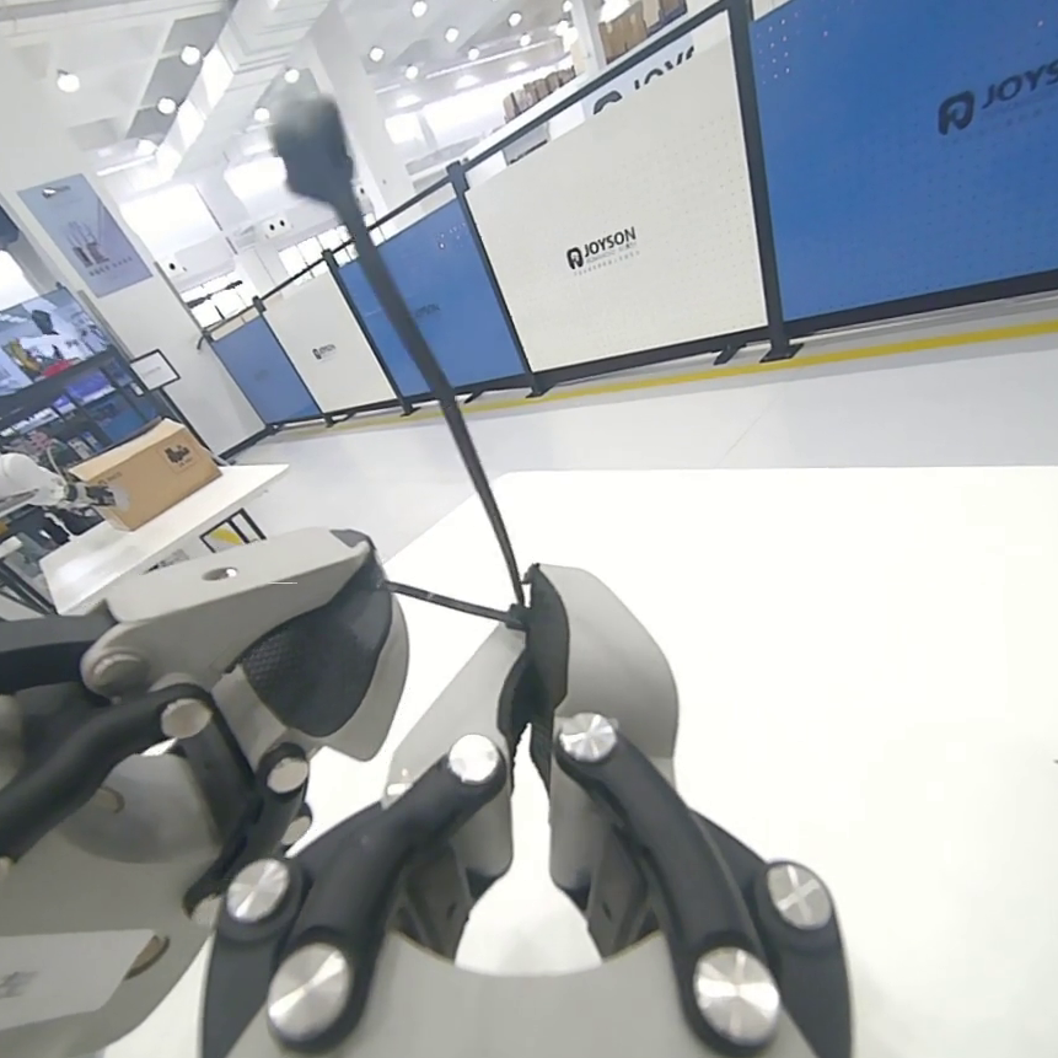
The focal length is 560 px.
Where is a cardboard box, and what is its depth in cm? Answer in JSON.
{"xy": [148, 473], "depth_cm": 144.5}
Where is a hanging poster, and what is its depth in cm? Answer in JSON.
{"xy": [86, 236], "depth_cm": 414.0}
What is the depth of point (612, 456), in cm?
213.0
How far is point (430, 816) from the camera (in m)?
0.078
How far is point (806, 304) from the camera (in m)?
2.106
